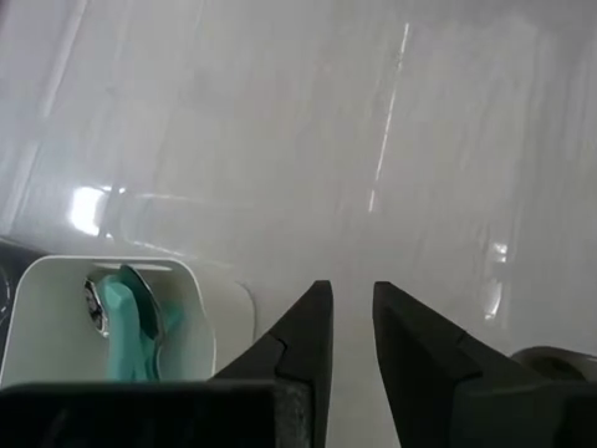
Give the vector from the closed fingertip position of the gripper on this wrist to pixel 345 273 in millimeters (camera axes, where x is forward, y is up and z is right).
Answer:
(171, -14, 18)

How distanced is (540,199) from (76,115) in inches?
16.39

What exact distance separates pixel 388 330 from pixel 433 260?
187 mm

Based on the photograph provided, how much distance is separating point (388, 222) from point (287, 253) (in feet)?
0.25

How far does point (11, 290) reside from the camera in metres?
0.34

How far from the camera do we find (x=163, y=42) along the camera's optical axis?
38.7 centimetres

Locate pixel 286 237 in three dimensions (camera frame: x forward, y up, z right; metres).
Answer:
(0.301, -0.010, -0.008)

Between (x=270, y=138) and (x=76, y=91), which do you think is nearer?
(x=270, y=138)

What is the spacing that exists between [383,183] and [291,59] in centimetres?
13.5

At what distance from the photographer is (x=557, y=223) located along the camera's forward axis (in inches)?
9.44

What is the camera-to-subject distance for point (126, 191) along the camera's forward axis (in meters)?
0.36

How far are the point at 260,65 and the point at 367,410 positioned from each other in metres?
0.28

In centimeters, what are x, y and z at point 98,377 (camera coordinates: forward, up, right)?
(31.4, -11.8, -15.3)

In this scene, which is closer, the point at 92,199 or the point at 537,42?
the point at 537,42

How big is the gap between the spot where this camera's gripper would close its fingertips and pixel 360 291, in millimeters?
169

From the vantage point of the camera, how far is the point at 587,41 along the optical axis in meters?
0.26

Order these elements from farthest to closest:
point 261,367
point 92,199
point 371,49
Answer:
point 92,199
point 371,49
point 261,367

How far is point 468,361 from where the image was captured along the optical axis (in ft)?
0.20

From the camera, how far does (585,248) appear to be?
0.23 m

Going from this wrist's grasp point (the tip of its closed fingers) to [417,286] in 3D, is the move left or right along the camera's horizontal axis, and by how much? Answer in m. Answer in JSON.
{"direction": "right", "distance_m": 0.063}

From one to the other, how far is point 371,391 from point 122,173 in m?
0.28

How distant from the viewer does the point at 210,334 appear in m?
0.23

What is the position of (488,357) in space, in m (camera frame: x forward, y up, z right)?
(0.064, -0.022, 0.031)

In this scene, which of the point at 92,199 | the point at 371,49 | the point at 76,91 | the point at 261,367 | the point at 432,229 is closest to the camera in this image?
the point at 261,367

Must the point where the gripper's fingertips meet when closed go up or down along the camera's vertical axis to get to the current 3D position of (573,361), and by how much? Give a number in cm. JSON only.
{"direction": "down", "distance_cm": 5.8}

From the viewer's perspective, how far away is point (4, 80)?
0.46 metres

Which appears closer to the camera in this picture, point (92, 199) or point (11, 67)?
point (92, 199)
